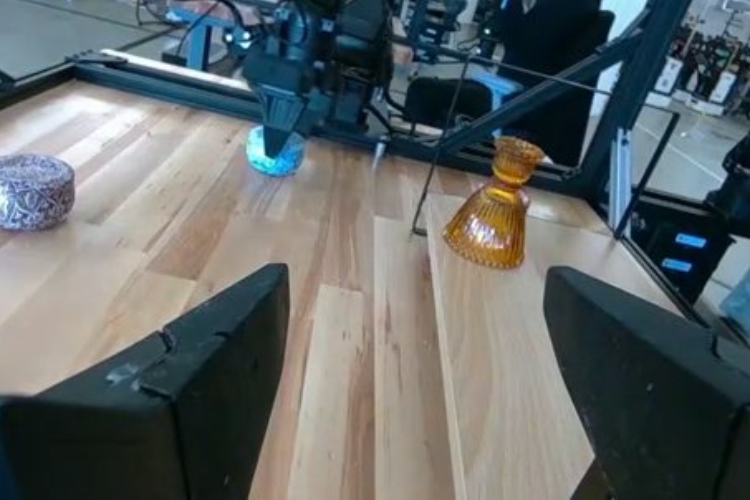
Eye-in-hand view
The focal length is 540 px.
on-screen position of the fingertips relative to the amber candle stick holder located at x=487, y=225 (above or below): below
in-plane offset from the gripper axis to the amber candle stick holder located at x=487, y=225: right by 89 mm and down by 118 mm
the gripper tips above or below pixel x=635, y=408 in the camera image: above
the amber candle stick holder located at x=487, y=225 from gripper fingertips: 364 mm
